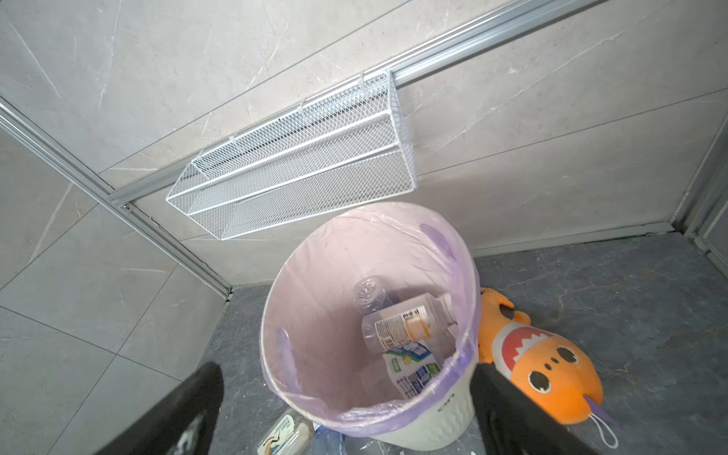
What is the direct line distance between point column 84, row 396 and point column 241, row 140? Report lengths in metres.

0.659 m

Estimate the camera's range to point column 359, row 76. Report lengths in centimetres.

38.6 cm

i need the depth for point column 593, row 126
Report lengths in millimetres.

394 mm

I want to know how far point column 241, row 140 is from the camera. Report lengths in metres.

0.472 m

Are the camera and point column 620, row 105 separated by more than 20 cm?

Yes

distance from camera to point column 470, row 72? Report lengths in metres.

0.369 m

